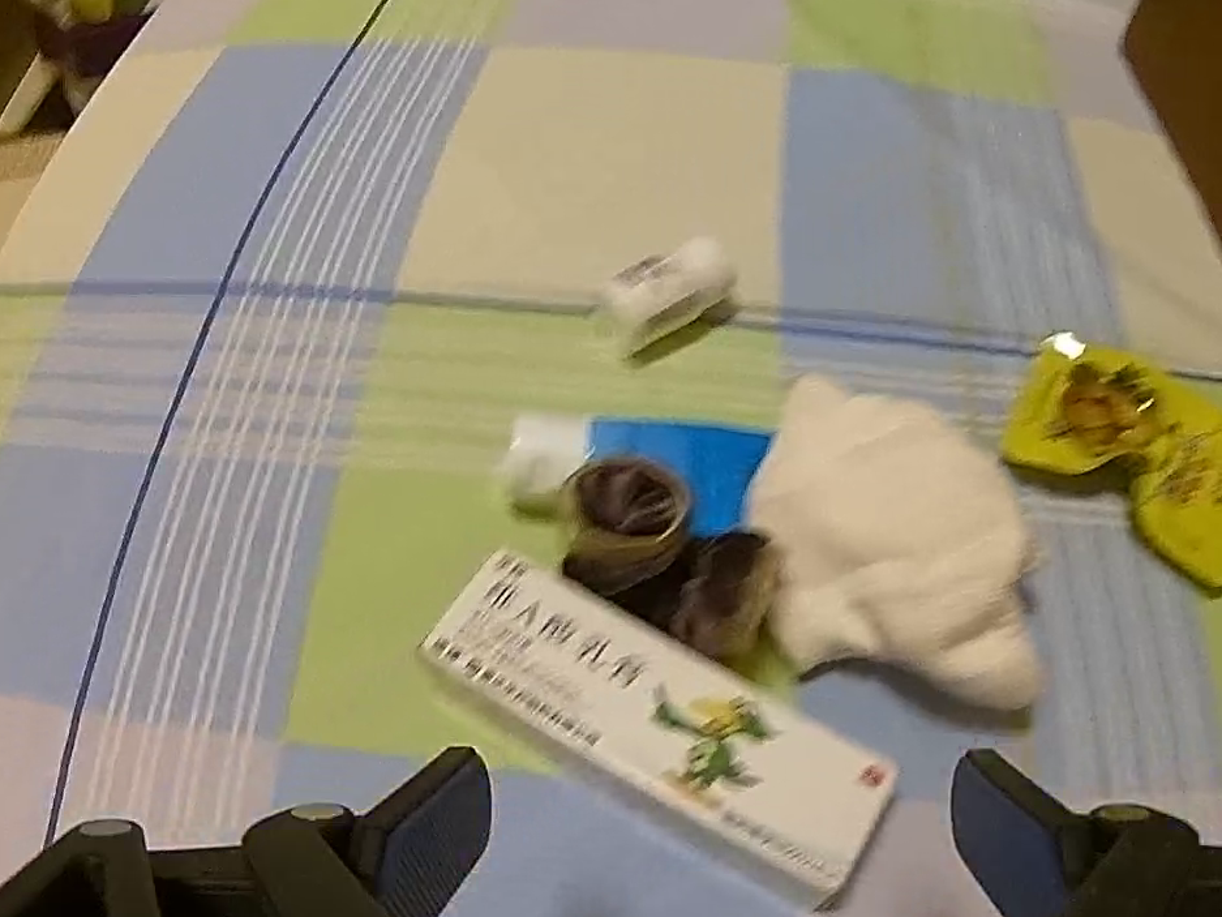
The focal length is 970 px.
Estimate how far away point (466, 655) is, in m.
0.25
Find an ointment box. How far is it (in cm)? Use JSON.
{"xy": [657, 728], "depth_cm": 24.3}
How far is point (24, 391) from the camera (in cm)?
30.3
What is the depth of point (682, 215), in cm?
37.9
